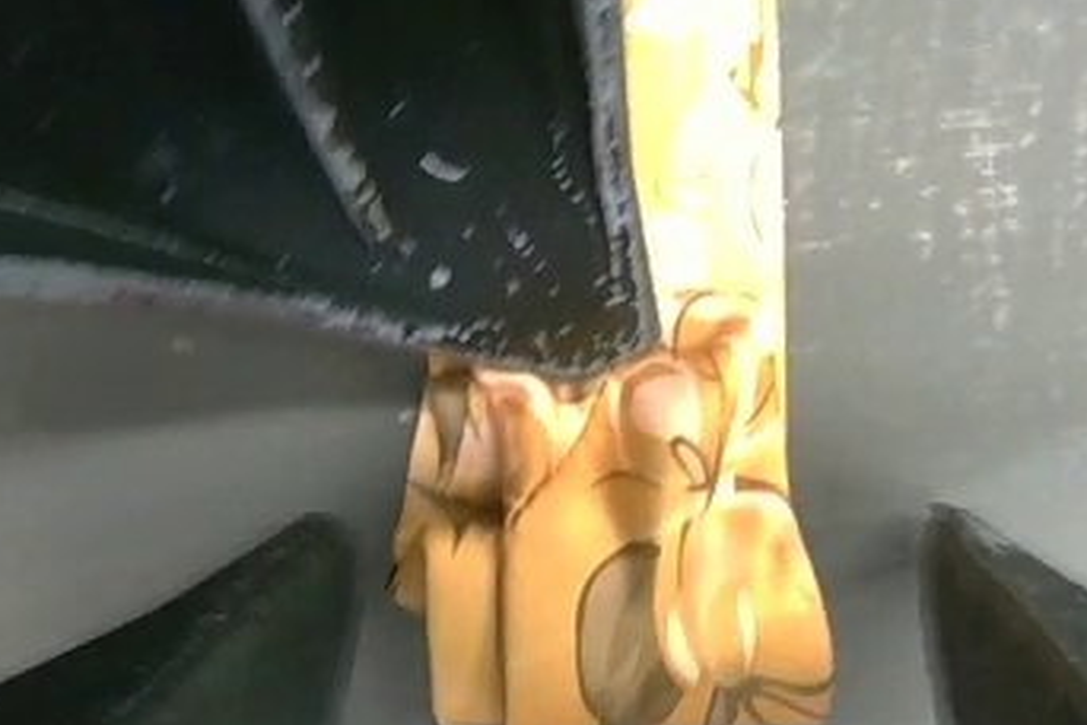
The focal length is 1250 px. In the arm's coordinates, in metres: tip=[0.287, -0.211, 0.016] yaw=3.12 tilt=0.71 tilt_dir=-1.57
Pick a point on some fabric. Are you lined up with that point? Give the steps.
Fabric: at (605, 570)
Going straight down, the gripper lands at: (634, 543)
Gap right in the image ~ -0.003 m
Gap up in the image ~ 0.001 m
Image right, in the arm's axes = (cos(yaw), sin(yaw)) = (cos(3.12), sin(3.12)) = (-1.000, 0.022)
Image up, in the arm's axes = (-sin(yaw), cos(yaw)) = (-0.022, -1.000)
Move = gap right * image right + gap up * image up = -0.003 * (-1.000, 0.022) + 0.001 * (-0.022, -1.000) = (0.003, -0.001) m
Target = tip + move = (0.287, -0.211) + (0.003, -0.001) = (0.290, -0.212) m
Distance to move = sqrt(0.003**2 + (-0.001)**2) = 0.003 m
Lined up (within 0.02 m)? 0.003 < 0.02, so yes
